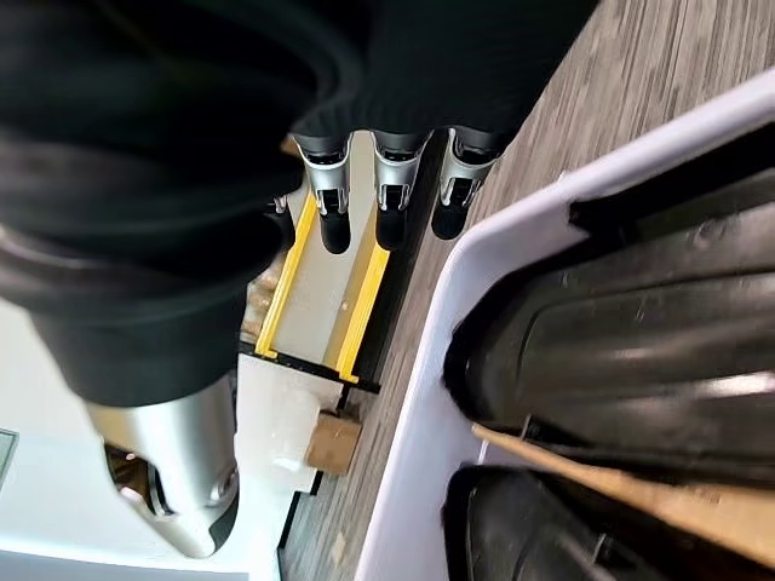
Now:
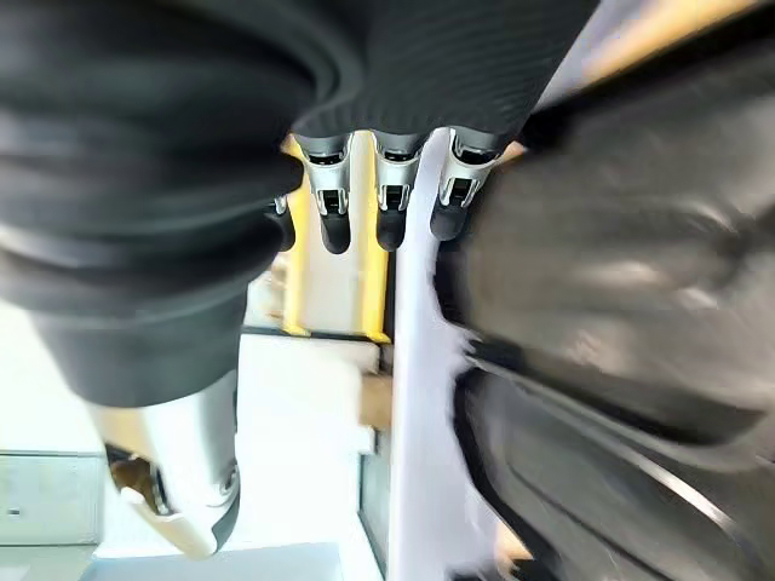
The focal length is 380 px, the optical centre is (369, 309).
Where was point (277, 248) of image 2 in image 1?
on the gripper
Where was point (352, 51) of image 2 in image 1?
on the gripper
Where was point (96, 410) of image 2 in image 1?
on the gripper
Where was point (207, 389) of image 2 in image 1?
on the gripper
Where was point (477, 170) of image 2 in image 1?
on the gripper
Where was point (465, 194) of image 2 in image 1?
on the gripper
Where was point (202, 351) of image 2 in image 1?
on the gripper
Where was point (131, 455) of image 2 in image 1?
on the gripper
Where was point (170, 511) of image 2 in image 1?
on the gripper
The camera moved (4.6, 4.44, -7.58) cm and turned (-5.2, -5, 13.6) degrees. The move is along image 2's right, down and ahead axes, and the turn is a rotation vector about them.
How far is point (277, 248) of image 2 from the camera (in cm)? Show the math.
Same point in image 1: it moves with the camera, so can't triangulate
Estimated depth: about 7.4 cm
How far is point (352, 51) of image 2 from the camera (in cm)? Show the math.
Same point in image 1: it moves with the camera, so can't triangulate
Estimated depth: about 5.7 cm
